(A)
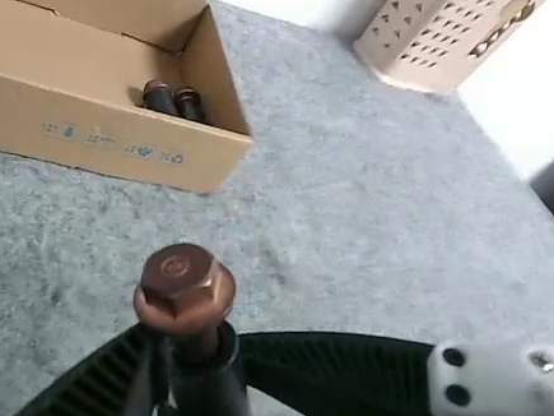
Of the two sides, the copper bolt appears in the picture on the left.
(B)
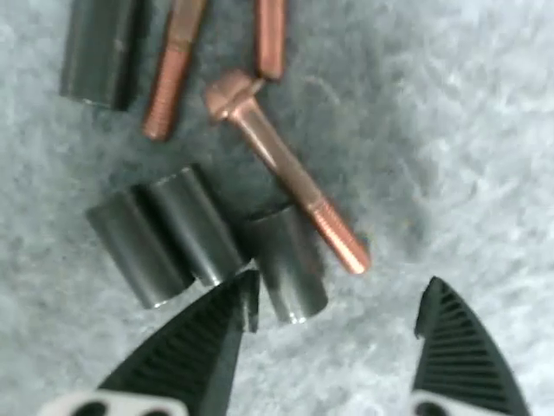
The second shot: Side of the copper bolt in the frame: left.
